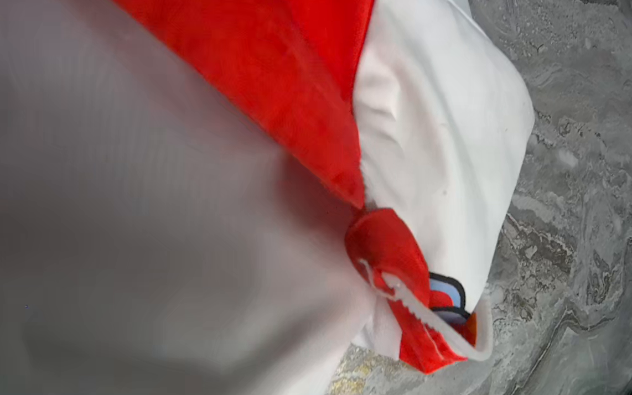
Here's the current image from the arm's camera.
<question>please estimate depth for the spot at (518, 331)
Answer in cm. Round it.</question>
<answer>I'd estimate 25 cm.</answer>
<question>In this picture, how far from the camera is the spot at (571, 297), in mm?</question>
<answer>Close to 286 mm.</answer>
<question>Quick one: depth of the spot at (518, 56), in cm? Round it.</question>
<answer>Looks like 27 cm.</answer>
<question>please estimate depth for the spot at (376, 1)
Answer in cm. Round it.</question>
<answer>The spot at (376, 1) sits about 14 cm away.</answer>
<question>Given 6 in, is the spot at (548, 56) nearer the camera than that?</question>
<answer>No</answer>
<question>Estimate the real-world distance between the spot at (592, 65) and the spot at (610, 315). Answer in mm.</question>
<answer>About 234 mm, straight-line.</answer>
